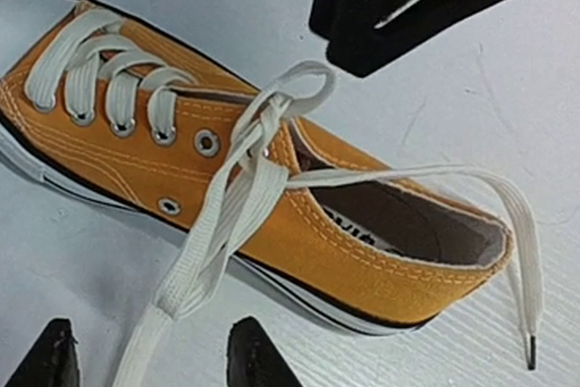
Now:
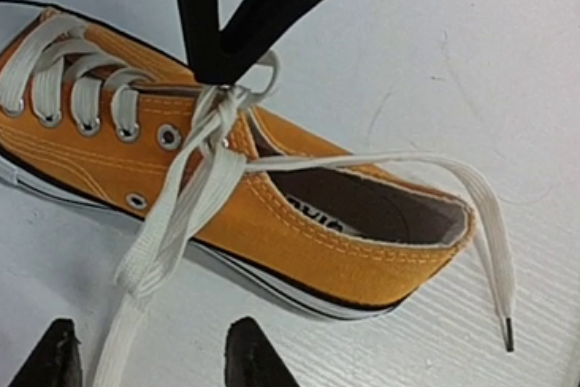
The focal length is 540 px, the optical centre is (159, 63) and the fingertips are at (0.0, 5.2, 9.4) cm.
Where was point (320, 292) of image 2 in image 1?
[351, 307]
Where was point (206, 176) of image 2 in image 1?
[249, 189]
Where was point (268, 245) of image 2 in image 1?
[303, 258]
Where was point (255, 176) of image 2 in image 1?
[296, 188]
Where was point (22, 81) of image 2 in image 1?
[56, 76]
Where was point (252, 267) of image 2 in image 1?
[285, 280]
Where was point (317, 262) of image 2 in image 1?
[351, 278]
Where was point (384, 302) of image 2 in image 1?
[414, 320]
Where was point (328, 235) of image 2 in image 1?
[366, 251]
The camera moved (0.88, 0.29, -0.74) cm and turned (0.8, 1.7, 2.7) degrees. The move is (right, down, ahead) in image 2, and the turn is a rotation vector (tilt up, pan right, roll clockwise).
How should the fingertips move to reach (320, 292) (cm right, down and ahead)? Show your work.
Match in image 1: (351, 307)
Lens distortion: too large to triangulate
Depth: about 18.6 cm
Right of the camera: about 6.1 cm
Down from the camera: about 8.7 cm
Offset = (right, down, depth) - fingertips = (6.1, 8.7, 18.6) - (0.0, 5.2, 9.4) = (6.1, 3.5, 9.2) cm
Would the fingertips close on that exact spot? no
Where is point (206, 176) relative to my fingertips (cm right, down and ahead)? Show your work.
Match in image 1: (249, 189)
Lens distortion: small
Without the rotation = (249, 189) rotated by (-0.8, -1.7, -2.7) degrees = (239, 192)
Shift in x = 239 - 206 = 33 px
Pixels from centre = 239 - 159 = 80 px
Depth = (focal length * move right - pixels from centre * move ahead) / shift = (540 * 0.88 - 80 * (-0.74)) / 33 = (475.2 - (-59.2)) / 33 = 534.4 / 33 = 16.2 cm
Right of the camera = (x - centre x) * depth / focal length = (206 - 159) * 16.2 / 540 = 1.4 cm
Down from the camera = (y - centre y) * depth / focal length = (176 - 63) * 16.2 / 540 = 3.4 cm
Offset = (right, down, depth) - fingertips = (1.4, 3.4, 16.2) - (0.0, 5.2, 9.4) = (1.4, -1.8, 6.8) cm
Would the fingertips close on that exact spot? no
